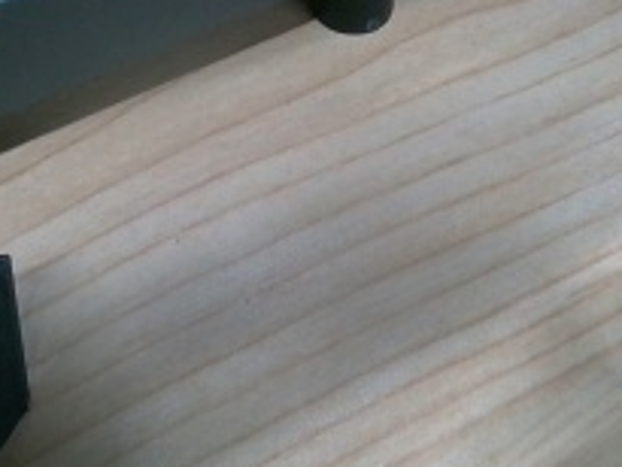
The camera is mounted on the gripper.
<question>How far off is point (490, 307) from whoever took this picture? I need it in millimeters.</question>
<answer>115mm</answer>
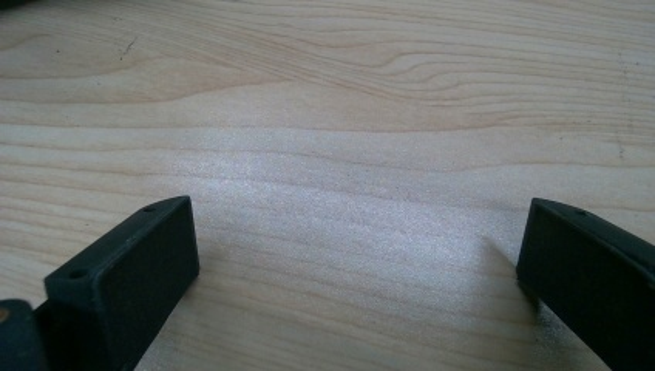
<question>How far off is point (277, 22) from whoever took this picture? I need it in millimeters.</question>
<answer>156mm</answer>
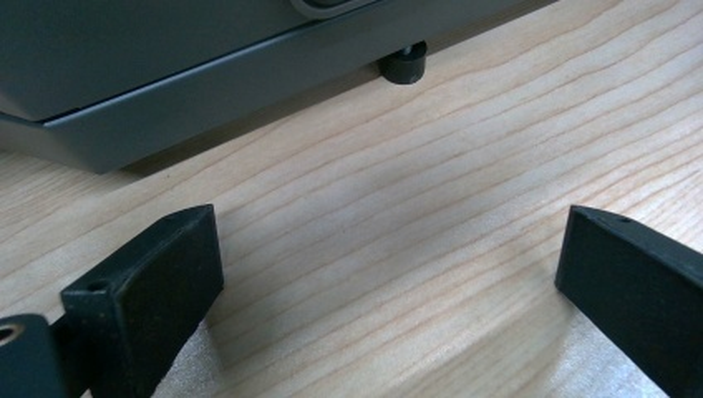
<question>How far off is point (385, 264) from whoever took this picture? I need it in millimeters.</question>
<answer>108mm</answer>
